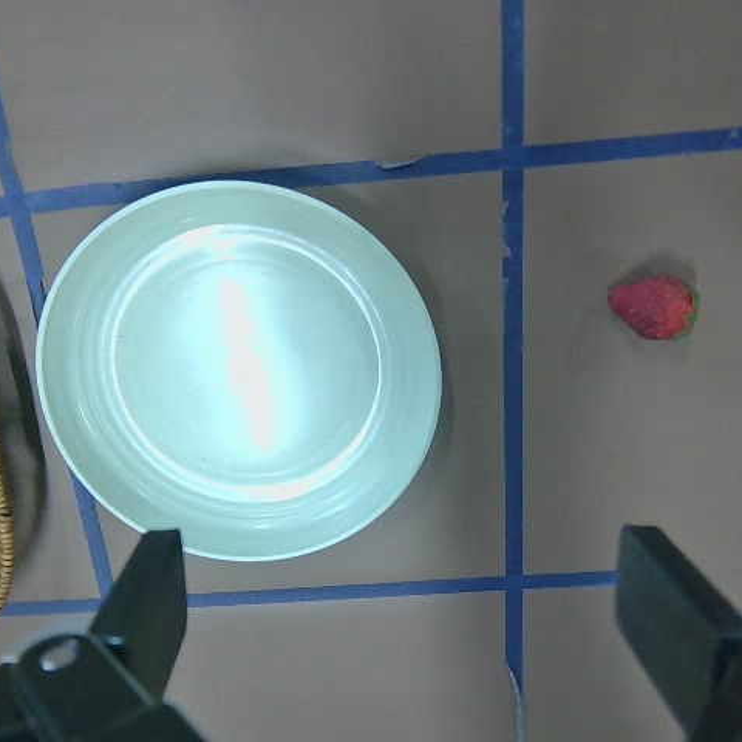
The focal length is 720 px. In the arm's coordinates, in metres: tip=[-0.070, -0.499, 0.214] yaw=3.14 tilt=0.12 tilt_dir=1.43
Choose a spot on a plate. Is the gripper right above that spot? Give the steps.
Plate: at (240, 370)
Where the gripper would land: (386, 315)
Error right in the picture ≈ -0.074 m
Error up in the picture ≈ -0.029 m
Picture right, in the arm's axes = (cos(yaw), sin(yaw)) = (cos(3.14), sin(3.14)) = (-1.000, 0.002)
Picture up, in the arm's axes = (-sin(yaw), cos(yaw)) = (-0.002, -1.000)
Move = error right · picture right + error up · picture up = -0.074 · (-1.000, 0.002) + (-0.029) · (-0.002, -1.000) = (0.074, 0.029) m
Goal = tip + move = (-0.070, -0.499) + (0.074, 0.029) = (0.004, -0.470) m
Distance to move = √(0.074² + 0.029²) = 0.079 m
Lined up (within 0.02 m)? 0.079 ≥ 0.02, so no
